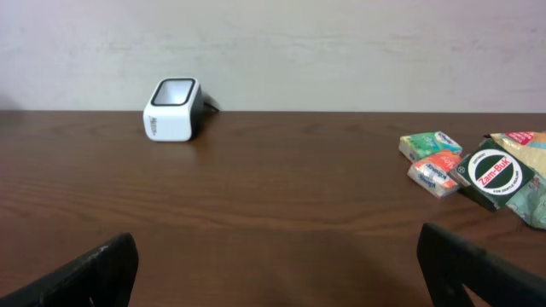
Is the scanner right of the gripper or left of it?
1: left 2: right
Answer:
1
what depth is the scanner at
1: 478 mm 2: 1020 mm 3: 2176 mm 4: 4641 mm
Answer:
1
